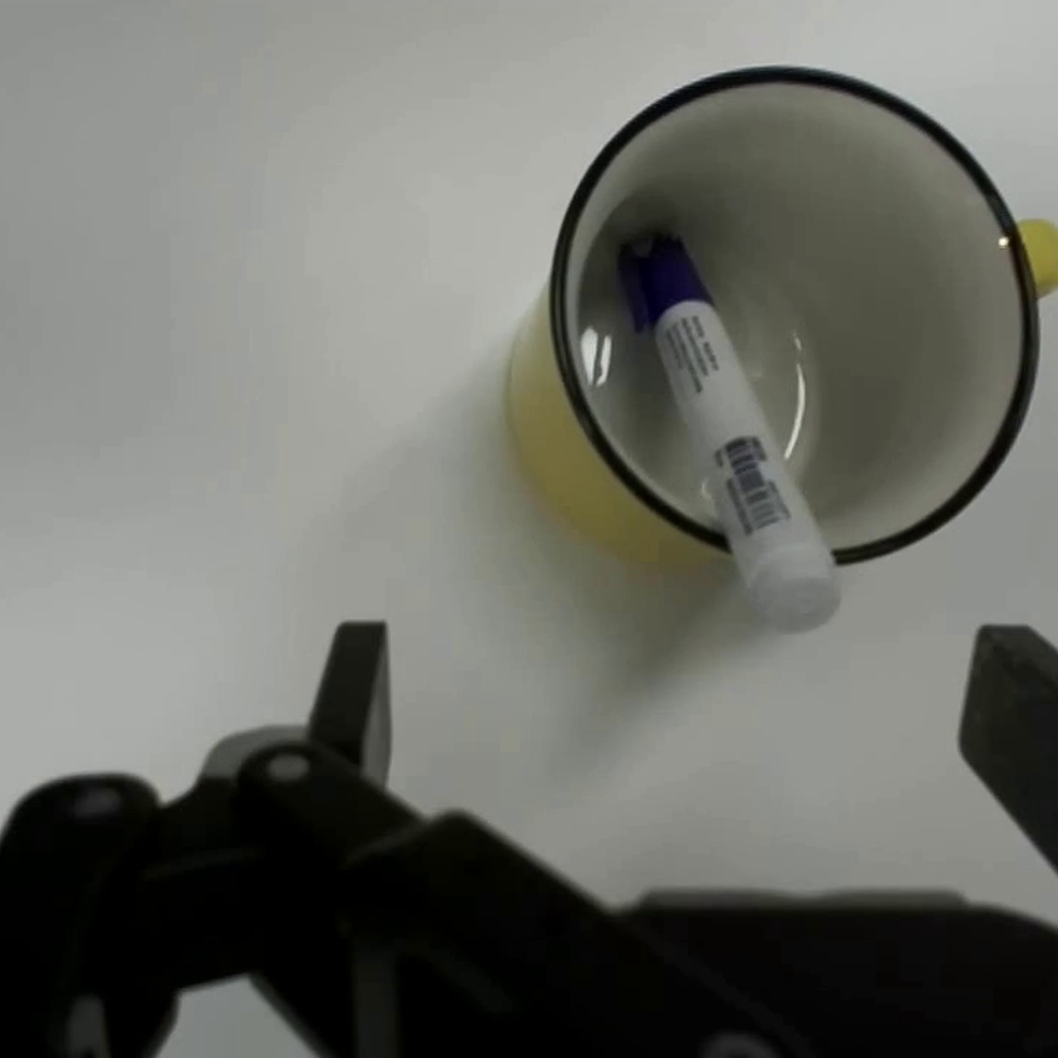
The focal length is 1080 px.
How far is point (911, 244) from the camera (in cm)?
23.0
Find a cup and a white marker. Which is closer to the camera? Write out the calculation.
Cup: at (877, 274), depth ≈ 24.3 cm
White marker: at (786, 563), depth ≈ 17.9 cm
Comparison: 17.9 < 24.3
Closer: white marker
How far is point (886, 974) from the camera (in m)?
0.088
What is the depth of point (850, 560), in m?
0.202
